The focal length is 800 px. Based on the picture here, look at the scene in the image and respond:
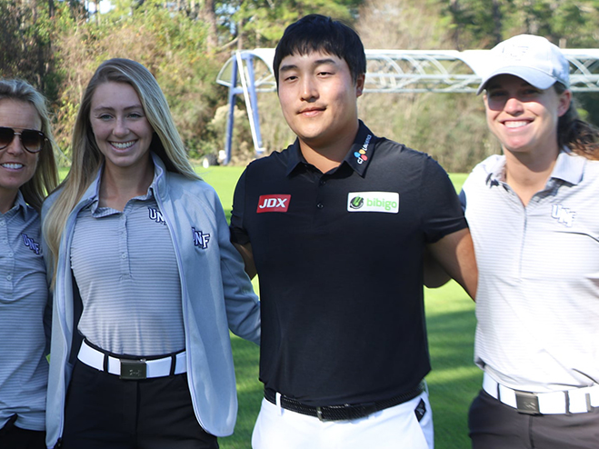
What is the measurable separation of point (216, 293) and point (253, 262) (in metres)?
0.19

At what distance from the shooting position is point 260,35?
155ft

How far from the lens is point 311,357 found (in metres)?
2.45

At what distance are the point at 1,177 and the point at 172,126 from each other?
2.18ft

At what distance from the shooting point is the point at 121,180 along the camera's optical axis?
2986 mm

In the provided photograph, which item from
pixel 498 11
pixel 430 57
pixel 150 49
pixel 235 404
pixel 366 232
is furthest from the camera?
pixel 498 11

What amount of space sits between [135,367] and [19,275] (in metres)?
0.54

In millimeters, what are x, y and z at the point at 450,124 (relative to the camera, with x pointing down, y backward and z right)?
(-3896, -31477, 5840)

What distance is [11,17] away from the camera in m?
40.2

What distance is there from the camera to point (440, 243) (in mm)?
2567

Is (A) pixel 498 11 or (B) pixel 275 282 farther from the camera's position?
(A) pixel 498 11

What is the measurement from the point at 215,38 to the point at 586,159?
44.9 metres

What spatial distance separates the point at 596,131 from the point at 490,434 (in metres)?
1.00

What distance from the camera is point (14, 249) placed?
2.84m

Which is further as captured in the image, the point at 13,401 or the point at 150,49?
the point at 150,49

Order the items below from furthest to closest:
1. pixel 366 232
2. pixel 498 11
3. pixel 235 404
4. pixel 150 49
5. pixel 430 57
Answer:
pixel 498 11 → pixel 150 49 → pixel 430 57 → pixel 235 404 → pixel 366 232

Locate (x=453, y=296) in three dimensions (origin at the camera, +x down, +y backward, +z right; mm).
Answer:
(853, -9573, 1808)

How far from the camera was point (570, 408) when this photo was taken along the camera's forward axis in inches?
95.0

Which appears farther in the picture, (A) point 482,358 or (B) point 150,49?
(B) point 150,49

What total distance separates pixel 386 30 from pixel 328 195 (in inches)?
1501

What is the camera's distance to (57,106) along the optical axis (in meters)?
37.7

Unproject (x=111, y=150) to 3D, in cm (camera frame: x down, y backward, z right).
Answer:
(-27, -291, -69)

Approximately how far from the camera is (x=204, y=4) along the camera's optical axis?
154ft
